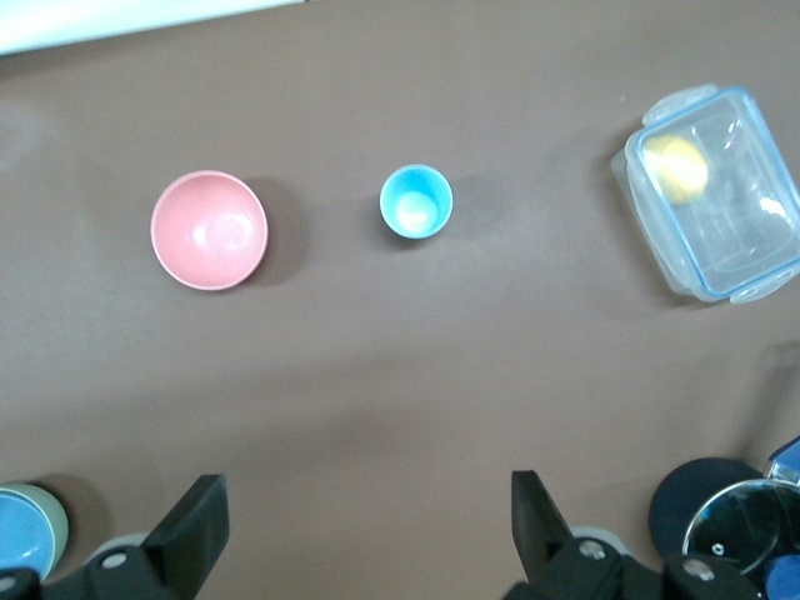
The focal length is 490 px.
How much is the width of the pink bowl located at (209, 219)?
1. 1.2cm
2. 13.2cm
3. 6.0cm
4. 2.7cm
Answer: 2
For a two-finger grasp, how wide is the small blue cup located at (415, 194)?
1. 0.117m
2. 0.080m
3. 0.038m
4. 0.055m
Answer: 2
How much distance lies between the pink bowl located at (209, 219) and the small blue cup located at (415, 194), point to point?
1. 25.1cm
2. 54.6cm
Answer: 1
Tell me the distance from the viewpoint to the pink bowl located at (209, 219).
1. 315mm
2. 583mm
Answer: 2
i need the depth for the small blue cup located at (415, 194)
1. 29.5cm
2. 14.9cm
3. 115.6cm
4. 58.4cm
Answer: 4
